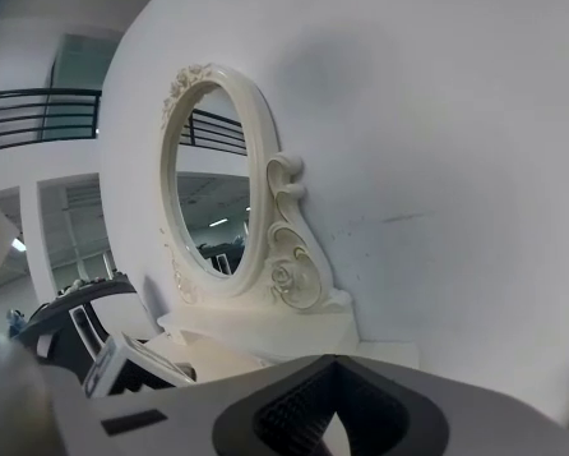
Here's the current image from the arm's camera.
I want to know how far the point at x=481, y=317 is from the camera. Roughly 20.6 centimeters.
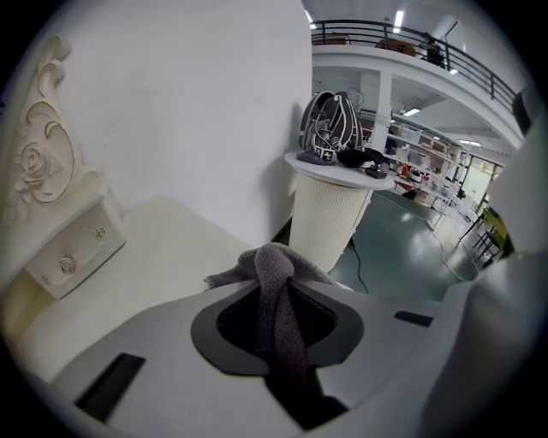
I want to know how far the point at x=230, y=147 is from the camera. Roughly 42.9 centimeters.
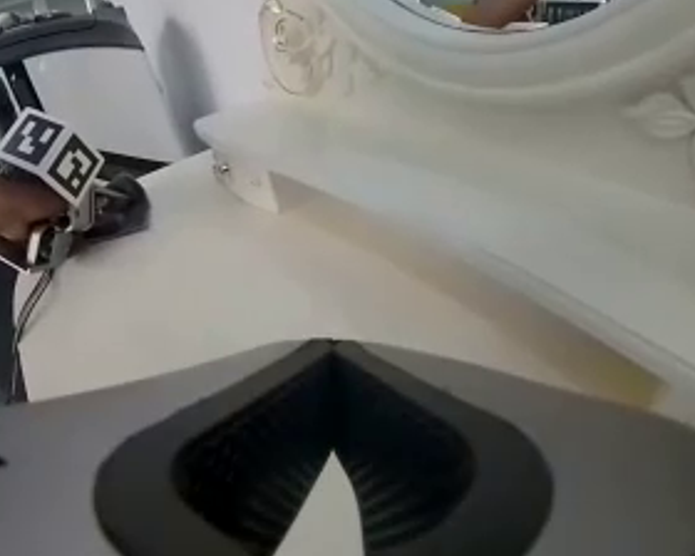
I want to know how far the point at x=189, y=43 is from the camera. Roughly 71.6 centimeters.
